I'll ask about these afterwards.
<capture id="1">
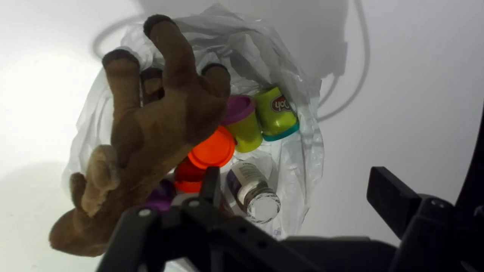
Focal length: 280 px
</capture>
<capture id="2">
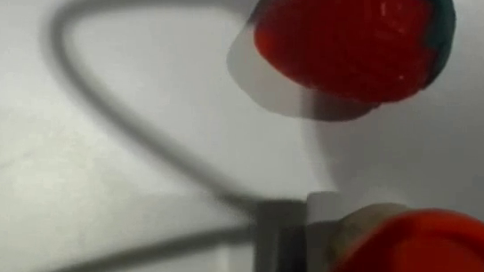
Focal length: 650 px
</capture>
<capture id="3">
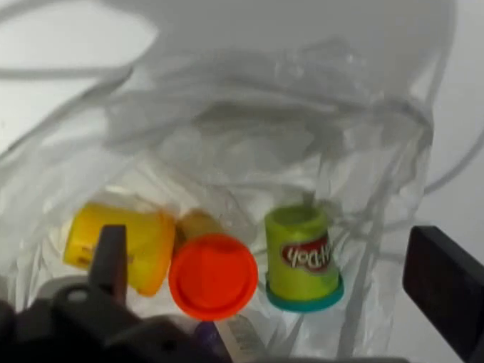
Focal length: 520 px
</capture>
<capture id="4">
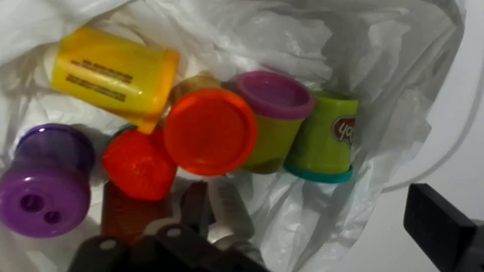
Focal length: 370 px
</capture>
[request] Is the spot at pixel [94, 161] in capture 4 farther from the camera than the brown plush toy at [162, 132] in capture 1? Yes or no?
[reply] yes
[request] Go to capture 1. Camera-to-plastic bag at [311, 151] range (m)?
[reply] 0.321 metres
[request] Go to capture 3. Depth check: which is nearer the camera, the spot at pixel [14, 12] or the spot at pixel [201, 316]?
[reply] the spot at pixel [14, 12]
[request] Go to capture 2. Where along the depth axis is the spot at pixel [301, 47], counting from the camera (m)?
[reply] 0.156 metres
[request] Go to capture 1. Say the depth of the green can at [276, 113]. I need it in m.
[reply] 0.313 metres
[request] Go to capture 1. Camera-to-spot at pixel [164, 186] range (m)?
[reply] 0.326 metres
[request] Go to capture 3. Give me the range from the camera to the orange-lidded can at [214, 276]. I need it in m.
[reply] 0.295 metres
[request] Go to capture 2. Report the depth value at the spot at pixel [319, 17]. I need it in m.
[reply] 0.152 metres
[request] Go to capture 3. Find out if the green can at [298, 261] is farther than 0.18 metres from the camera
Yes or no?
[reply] yes
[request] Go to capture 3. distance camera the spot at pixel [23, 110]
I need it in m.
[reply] 0.277 metres
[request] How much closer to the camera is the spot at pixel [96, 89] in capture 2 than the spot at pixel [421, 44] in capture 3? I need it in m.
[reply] 0.160 metres
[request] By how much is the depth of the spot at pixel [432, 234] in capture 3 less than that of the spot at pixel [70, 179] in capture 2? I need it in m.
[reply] 0.037 metres
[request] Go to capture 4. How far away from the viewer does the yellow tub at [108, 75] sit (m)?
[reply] 0.181 metres
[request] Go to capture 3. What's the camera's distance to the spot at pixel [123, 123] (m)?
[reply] 0.248 metres
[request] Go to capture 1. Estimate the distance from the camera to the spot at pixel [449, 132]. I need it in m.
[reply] 0.485 metres
